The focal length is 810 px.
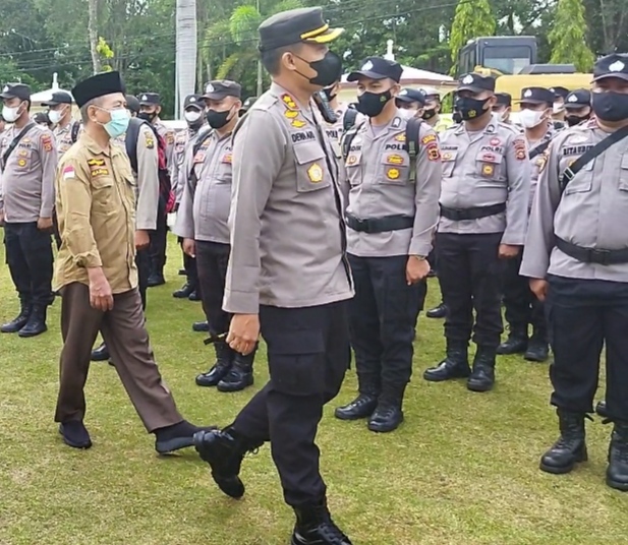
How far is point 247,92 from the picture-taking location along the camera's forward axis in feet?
111

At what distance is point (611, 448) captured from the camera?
375 centimetres

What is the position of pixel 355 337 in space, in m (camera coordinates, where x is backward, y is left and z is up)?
(-4.52, -0.23, -0.36)

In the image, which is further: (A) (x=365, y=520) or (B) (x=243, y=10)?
(B) (x=243, y=10)

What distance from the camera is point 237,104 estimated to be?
527cm

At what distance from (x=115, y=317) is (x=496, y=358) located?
2.82 metres

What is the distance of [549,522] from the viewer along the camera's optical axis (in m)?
3.29

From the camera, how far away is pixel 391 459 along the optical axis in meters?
3.92

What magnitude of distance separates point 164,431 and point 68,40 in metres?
38.2

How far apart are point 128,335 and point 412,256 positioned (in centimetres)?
147

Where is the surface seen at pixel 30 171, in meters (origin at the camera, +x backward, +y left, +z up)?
(-6.14, 2.14, 0.76)

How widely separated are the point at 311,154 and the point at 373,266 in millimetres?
1548

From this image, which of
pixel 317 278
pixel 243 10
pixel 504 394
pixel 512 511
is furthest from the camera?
pixel 243 10

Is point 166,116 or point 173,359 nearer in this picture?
point 173,359

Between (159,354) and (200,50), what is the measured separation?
92.0 feet

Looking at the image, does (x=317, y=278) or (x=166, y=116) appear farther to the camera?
(x=166, y=116)

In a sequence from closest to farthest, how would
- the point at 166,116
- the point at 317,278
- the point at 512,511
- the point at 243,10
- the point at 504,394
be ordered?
the point at 317,278 → the point at 512,511 → the point at 504,394 → the point at 243,10 → the point at 166,116

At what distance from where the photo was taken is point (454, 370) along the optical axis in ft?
17.2

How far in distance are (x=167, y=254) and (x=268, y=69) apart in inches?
293

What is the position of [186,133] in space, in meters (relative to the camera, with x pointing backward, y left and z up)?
(-8.45, 1.32, 1.44)

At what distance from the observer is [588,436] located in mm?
4234

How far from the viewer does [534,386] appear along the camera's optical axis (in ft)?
16.8

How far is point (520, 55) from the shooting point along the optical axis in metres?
17.9
